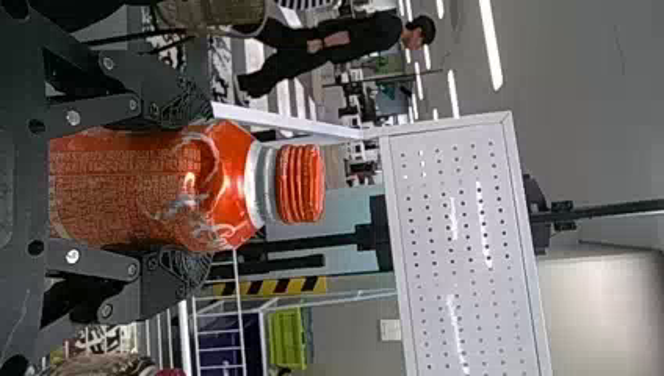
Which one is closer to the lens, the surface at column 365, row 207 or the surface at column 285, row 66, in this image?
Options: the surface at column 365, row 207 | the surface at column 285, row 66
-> the surface at column 365, row 207
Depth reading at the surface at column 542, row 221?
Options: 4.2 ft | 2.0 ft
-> 4.2 ft
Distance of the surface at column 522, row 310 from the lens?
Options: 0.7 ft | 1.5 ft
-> 1.5 ft
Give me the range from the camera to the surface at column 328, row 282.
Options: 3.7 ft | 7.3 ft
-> 7.3 ft
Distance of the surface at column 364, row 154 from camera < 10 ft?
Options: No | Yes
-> No
